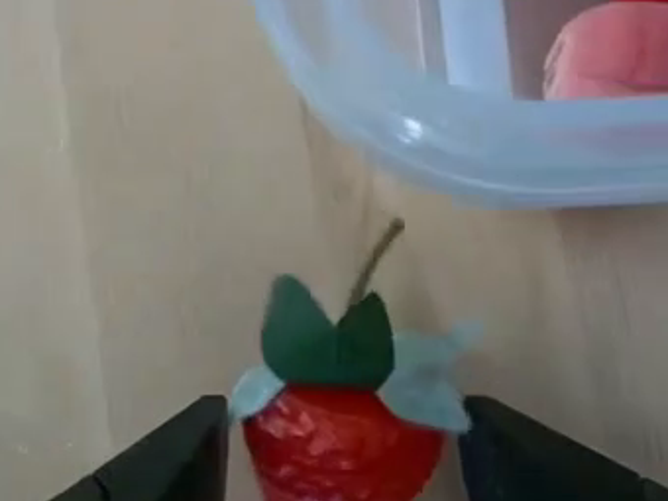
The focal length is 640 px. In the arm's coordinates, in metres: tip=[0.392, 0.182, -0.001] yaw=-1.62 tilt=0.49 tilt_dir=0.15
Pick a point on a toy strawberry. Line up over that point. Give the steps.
Toy strawberry: pixel (344, 407)
Where the gripper would land: (358, 429)
Error right in the image: about -0.001 m
Error up in the image: about 0.003 m
Image right, in the arm's axes = (cos(yaw), sin(yaw)) = (cos(-1.62), sin(-1.62)) = (-0.049, -0.999)
Image up, in the arm's axes = (-sin(yaw), cos(yaw)) = (0.999, -0.049)
Move = error right * image right + error up * image up = -0.001 * (-0.049, -0.999) + 0.003 * (0.999, -0.049) = (0.003, 0.001) m
Goal = tip + move = (0.392, 0.182) + (0.003, 0.001) = (0.395, 0.183) m
Length of the move = sqrt(0.003^2 + 0.001^2) = 0.003 m
Lined up before moving (within 0.02 m)? 0.003 < 0.02, so yes
